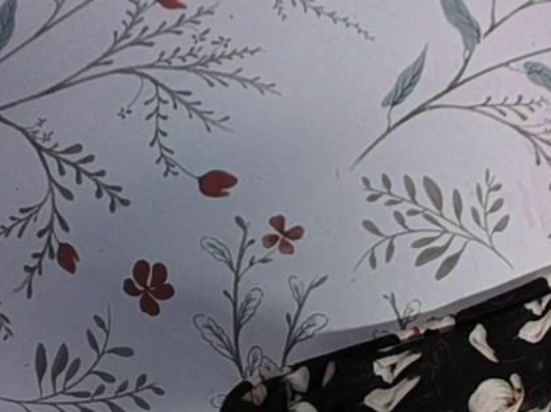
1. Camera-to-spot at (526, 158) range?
about 14.0 centimeters
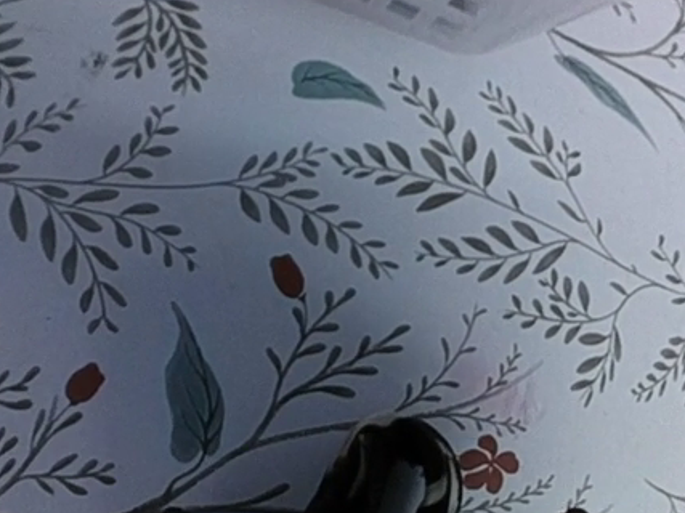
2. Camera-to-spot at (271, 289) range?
about 11.8 centimeters
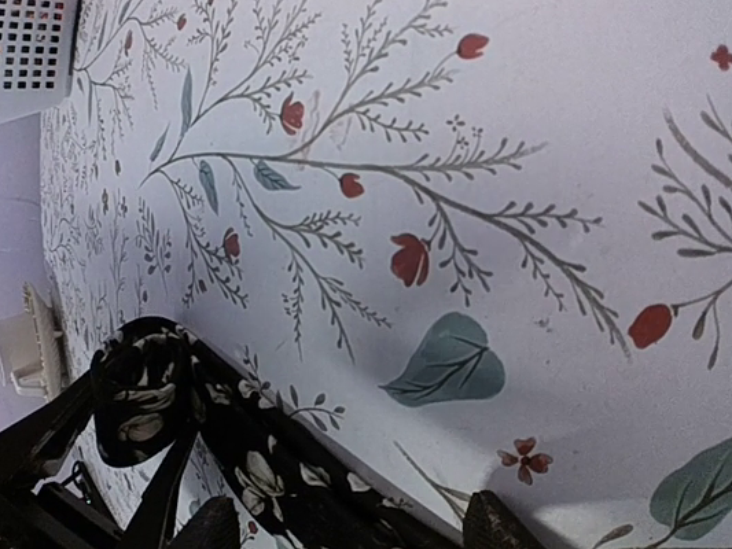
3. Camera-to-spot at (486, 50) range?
about 8.2 centimeters
